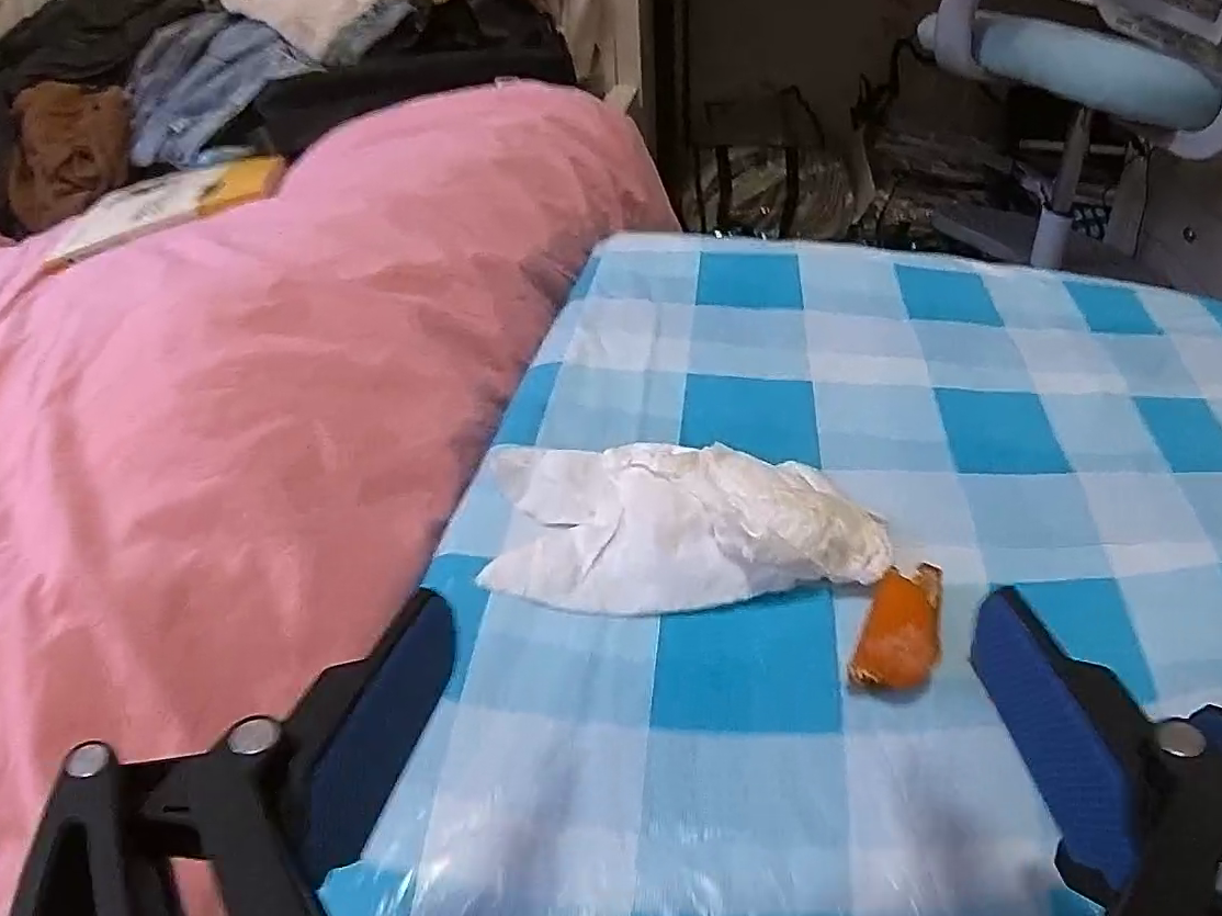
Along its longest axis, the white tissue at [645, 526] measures 117 millimeters.
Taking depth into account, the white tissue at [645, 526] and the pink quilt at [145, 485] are 187 millimeters apart.
